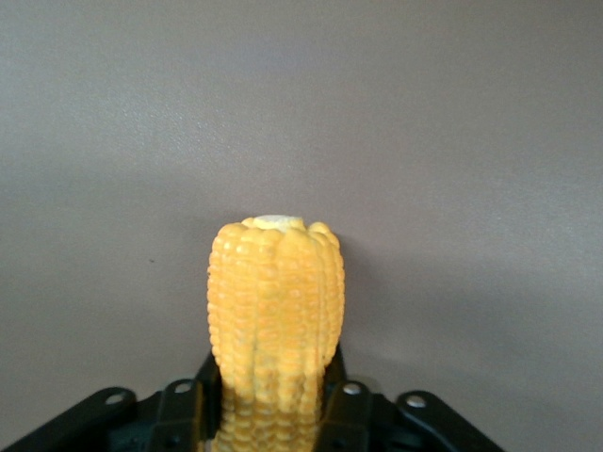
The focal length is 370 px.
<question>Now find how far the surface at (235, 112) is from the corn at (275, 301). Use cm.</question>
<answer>about 9.2 cm</answer>
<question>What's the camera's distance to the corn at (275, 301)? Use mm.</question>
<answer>about 122 mm</answer>
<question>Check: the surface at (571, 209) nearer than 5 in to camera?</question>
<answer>no</answer>
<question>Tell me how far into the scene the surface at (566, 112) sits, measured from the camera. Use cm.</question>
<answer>about 16.0 cm</answer>
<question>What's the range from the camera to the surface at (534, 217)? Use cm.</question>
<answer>about 16.3 cm</answer>
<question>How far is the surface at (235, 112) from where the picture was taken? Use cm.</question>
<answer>about 16.6 cm</answer>
